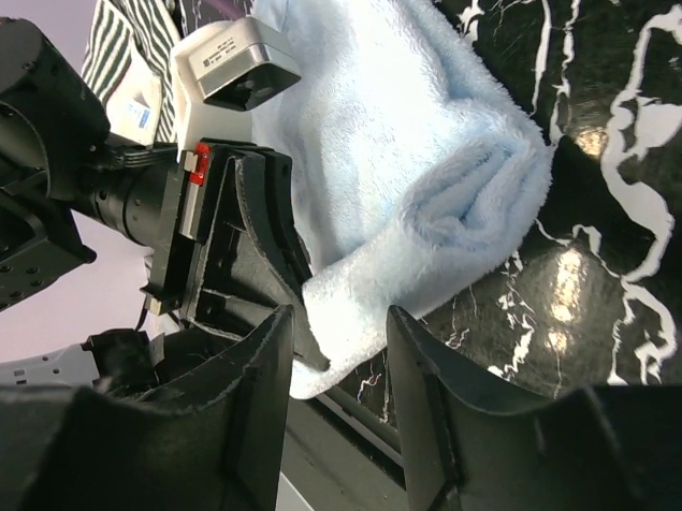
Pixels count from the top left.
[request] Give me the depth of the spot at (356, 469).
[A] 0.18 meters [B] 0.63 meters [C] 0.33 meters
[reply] C
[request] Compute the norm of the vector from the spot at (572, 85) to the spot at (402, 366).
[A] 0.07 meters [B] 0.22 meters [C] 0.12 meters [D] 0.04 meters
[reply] C
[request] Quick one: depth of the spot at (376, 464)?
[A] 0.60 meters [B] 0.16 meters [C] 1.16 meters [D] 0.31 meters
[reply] D
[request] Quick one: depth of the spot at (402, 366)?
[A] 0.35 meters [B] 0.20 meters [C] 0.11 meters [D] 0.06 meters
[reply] C
